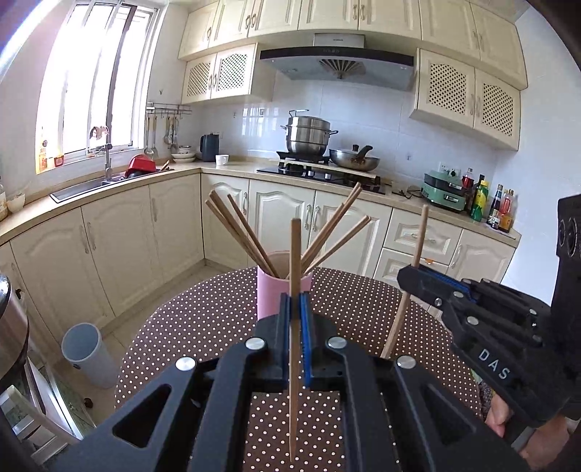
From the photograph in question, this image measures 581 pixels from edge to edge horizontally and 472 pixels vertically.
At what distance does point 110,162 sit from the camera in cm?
104.2

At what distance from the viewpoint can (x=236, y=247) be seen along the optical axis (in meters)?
1.530

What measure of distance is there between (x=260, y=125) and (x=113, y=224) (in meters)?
1.423

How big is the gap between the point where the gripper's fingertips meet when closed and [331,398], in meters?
0.207

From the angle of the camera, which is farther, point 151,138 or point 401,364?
point 151,138

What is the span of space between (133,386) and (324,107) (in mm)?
1844

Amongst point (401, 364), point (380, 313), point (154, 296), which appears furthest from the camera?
point (154, 296)

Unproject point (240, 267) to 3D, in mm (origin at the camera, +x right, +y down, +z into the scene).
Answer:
(-378, 172, 1584)

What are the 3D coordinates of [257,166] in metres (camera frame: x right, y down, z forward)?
(-0.260, -0.570, 1.573)

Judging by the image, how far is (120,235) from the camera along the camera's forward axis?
3.025ft

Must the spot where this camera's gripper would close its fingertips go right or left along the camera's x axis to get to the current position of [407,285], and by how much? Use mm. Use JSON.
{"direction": "right", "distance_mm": 80}

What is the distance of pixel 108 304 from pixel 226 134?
174.7 cm

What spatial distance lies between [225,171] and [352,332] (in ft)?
4.140

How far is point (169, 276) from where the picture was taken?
1356mm

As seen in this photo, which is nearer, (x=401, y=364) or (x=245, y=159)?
(x=401, y=364)

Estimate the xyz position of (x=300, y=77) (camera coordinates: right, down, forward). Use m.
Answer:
(0.057, -1.297, 1.395)

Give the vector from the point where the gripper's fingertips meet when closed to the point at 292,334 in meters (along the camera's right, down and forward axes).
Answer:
(0.000, 0.016, -0.015)

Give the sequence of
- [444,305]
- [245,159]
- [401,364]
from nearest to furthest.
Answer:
[401,364]
[444,305]
[245,159]

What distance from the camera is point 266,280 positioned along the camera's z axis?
30.4cm

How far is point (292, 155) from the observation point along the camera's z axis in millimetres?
1324

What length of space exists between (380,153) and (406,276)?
158.3cm

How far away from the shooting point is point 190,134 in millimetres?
1796

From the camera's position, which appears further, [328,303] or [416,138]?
[416,138]

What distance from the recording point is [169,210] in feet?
4.045

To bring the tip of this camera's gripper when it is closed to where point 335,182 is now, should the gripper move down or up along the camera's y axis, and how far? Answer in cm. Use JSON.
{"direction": "up", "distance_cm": 36.6}

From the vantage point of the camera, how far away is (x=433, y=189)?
3.465ft

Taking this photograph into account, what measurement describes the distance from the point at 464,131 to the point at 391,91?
595 millimetres
